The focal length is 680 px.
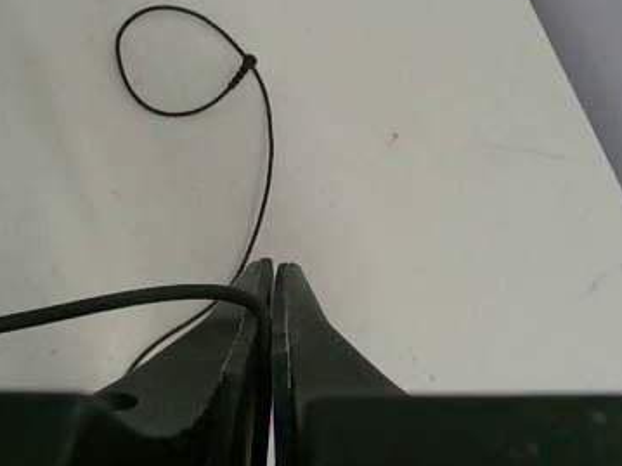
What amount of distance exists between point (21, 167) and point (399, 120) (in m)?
0.232

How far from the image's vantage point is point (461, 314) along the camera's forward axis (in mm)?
423

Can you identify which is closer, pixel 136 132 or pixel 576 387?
pixel 136 132

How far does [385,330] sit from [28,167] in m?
0.218

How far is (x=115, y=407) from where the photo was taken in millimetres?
72

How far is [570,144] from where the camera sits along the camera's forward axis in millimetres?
493

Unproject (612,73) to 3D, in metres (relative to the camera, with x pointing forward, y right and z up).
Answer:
(0.493, 0.221, 0.117)

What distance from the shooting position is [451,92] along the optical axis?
1.527ft

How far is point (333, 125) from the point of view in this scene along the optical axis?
16.72 inches

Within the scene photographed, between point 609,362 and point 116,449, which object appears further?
point 609,362

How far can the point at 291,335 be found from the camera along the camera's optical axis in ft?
0.331

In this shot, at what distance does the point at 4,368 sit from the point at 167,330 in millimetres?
80

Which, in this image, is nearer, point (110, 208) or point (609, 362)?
point (110, 208)

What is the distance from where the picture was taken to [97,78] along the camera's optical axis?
37.7cm

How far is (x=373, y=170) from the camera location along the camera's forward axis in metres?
0.427

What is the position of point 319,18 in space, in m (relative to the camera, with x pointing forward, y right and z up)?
(0.442, 0.006, 0.142)

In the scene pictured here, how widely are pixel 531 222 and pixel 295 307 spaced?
37.9 centimetres
